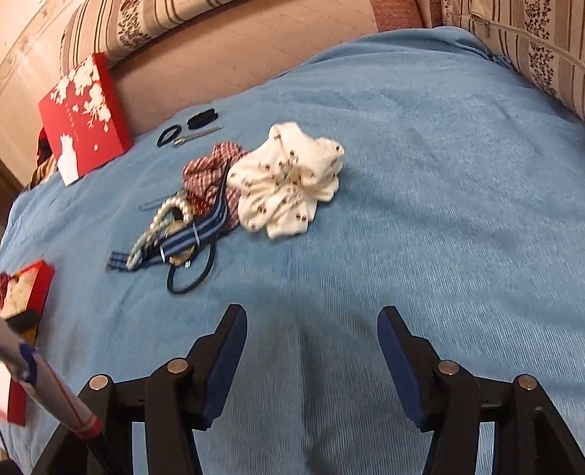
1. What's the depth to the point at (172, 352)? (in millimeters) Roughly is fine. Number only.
196
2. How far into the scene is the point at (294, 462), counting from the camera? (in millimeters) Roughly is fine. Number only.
123
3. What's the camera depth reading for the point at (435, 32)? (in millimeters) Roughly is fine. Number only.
337
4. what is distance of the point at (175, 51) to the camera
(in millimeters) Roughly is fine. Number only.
453
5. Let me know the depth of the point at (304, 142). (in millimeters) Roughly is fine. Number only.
178
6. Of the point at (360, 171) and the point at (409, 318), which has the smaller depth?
point at (409, 318)
